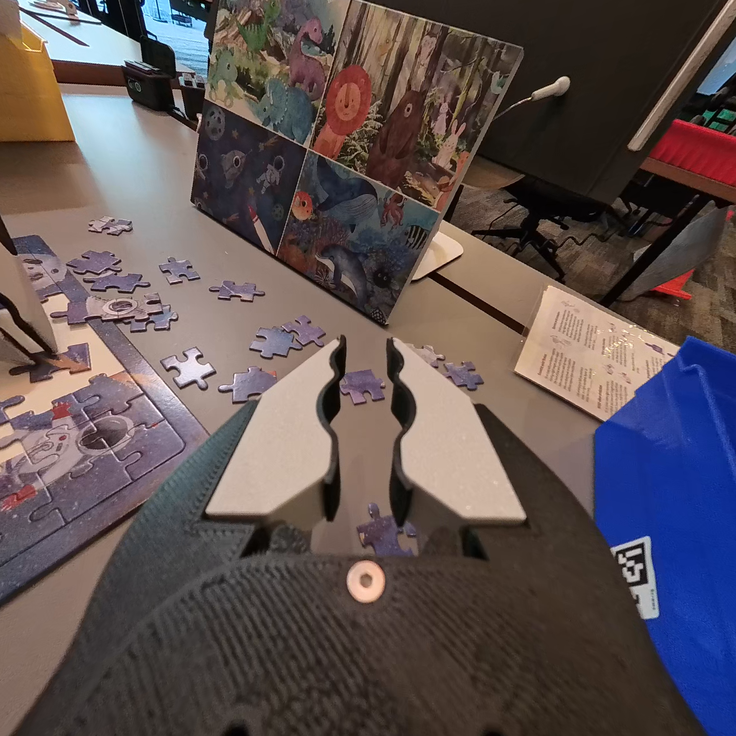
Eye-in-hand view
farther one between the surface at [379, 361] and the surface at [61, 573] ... surface at [379, 361]
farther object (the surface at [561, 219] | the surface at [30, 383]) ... surface at [561, 219]
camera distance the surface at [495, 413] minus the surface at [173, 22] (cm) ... -445
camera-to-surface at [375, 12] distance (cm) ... 25
